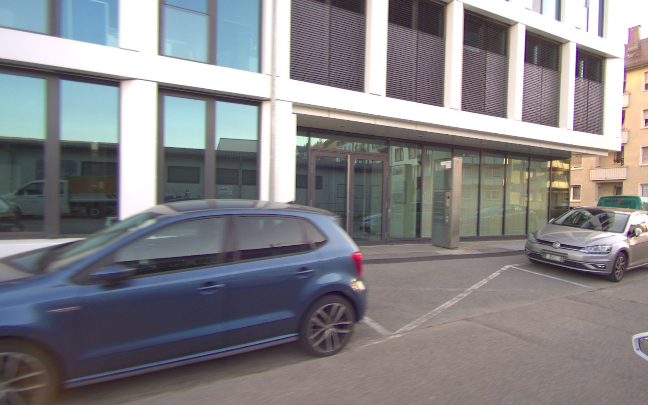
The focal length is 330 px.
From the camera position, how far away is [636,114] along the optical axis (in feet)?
85.2

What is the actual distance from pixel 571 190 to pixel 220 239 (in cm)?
3586

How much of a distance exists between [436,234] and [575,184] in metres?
32.4

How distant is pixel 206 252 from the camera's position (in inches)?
151

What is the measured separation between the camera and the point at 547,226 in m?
7.81

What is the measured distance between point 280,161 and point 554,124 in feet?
33.9

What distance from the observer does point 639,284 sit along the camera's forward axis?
660cm

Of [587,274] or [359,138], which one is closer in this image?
[587,274]

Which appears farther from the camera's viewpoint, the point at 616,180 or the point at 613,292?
the point at 616,180

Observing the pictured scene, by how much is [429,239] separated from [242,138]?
244 feet

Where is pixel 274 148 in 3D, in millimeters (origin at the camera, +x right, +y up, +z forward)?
(-1148, 1185, 7296)

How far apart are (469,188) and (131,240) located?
163 feet

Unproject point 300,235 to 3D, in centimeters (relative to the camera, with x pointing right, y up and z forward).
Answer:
(-25, -28, 322)

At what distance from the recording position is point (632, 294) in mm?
5829

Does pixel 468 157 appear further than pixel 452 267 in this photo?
Yes

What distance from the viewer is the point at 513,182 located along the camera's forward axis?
45607 mm

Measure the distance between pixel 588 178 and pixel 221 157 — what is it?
3031 cm

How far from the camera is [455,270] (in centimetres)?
699

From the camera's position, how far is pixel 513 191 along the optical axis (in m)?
45.6

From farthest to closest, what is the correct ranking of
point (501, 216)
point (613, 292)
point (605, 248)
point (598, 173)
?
1. point (598, 173)
2. point (501, 216)
3. point (605, 248)
4. point (613, 292)

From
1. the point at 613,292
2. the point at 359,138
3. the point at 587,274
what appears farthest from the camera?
the point at 359,138

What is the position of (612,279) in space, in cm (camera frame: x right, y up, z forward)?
(603, -151, 701)

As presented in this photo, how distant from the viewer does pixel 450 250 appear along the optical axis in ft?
29.8
